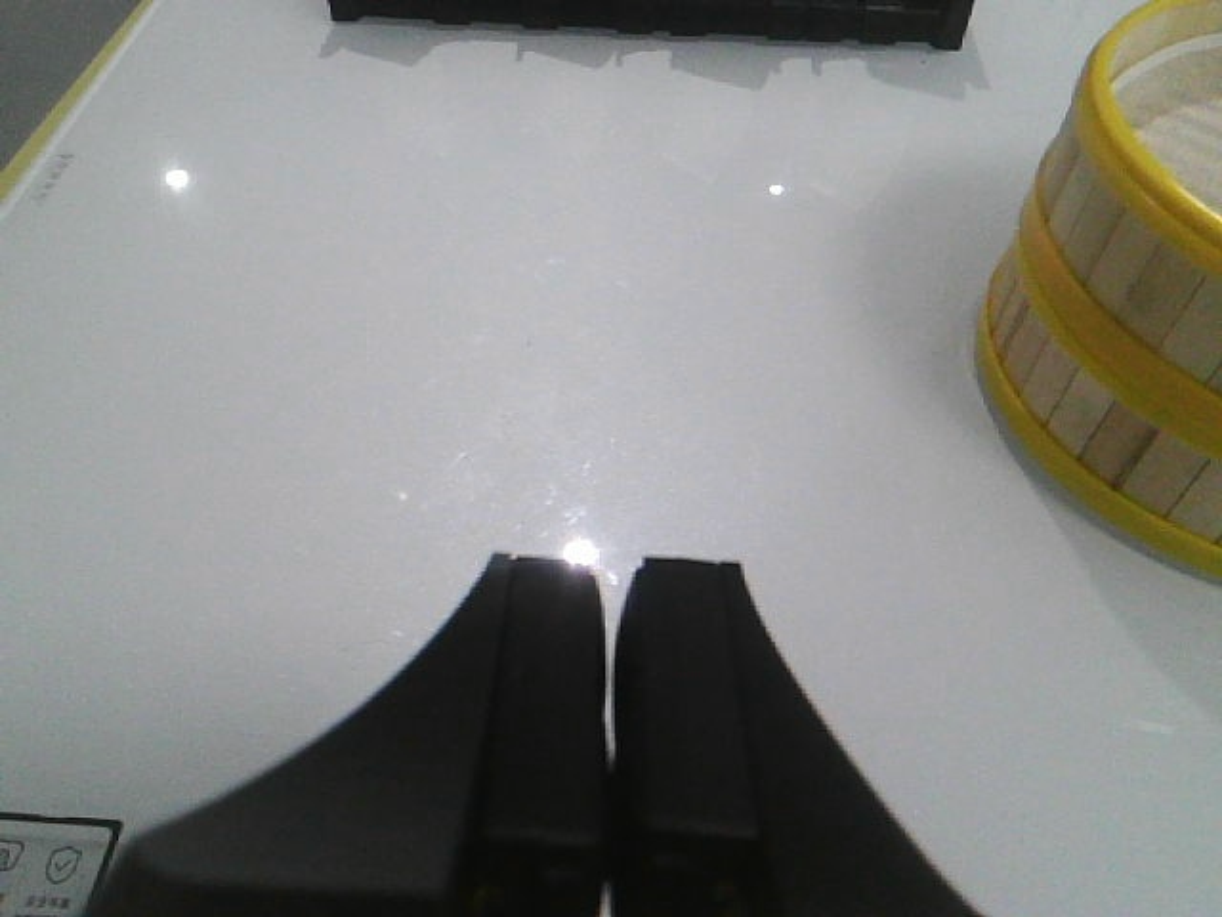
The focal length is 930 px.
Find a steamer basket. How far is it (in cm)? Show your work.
Position in the image: (1100, 325)
Edges: (1099, 42), (1099, 514)
Apparent size = 514 - 42 = 472 px
Actual size ~ 17.7 cm
Depth = focal length * actual size / apparent size = 930 * 17.7 / 472 = 34.9 cm
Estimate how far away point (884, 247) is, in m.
0.471
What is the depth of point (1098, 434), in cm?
35.0
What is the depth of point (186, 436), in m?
0.387
